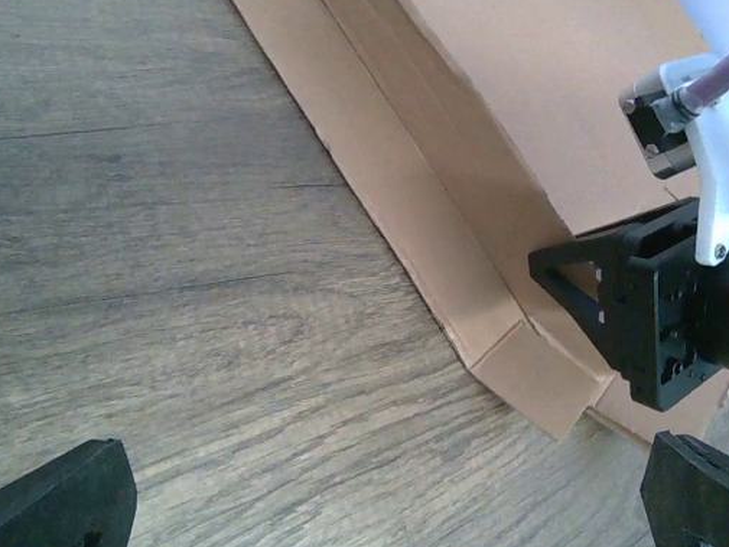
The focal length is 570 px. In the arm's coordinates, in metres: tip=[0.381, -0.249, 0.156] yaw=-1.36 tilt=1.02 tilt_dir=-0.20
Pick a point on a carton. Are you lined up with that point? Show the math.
Carton: at (413, 101)
Going straight down, the gripper lands at: (173, 513)
Offset right in the image ≈ 0.094 m
Offset up in the image ≈ 0.217 m
Image right, in the arm's axes = (cos(yaw), sin(yaw)) = (cos(-1.36), sin(-1.36)) = (0.209, -0.978)
Image up, in the arm's axes = (-sin(yaw), cos(yaw)) = (0.978, 0.209)
Move = offset right · image right + offset up · image up = 0.094 · (0.209, -0.978) + 0.217 · (0.978, 0.209) = (0.232, -0.047) m
New position = tip + move = (0.381, -0.249) + (0.232, -0.047) = (0.613, -0.296) m
Length of the move = √(0.232² + (-0.047)²) = 0.237 m
Lined up (within 0.02 m)? 0.237 ≥ 0.02, so no
